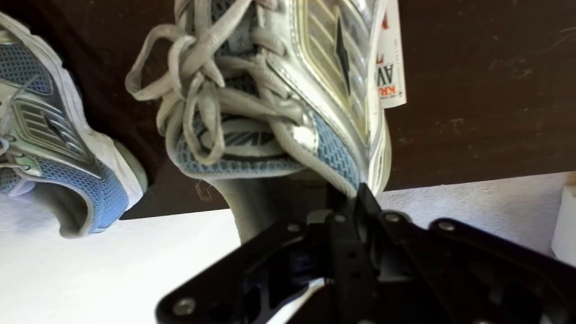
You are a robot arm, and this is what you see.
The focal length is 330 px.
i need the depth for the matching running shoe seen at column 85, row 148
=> Looks like 36.4 centimeters.
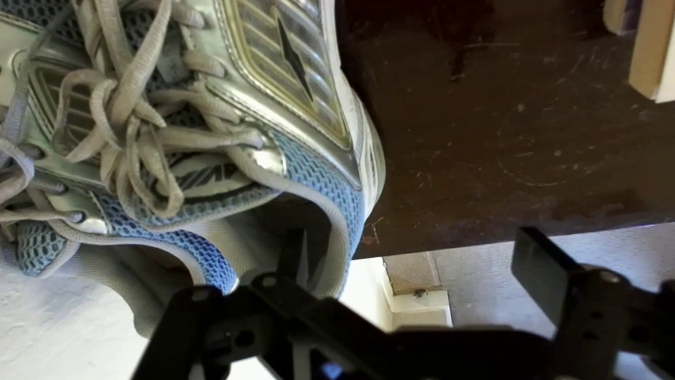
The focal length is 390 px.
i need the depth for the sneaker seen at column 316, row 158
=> Looks like 15.2 centimeters.
